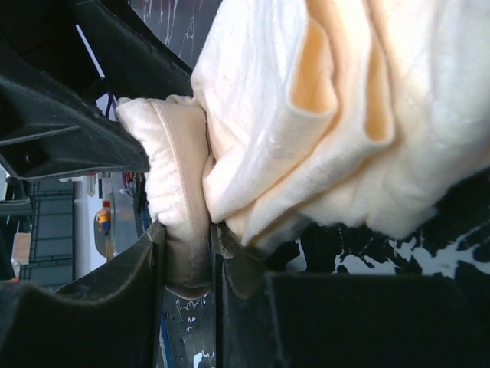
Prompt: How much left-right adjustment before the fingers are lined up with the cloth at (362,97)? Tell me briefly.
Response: Looks like 3.7 cm right.

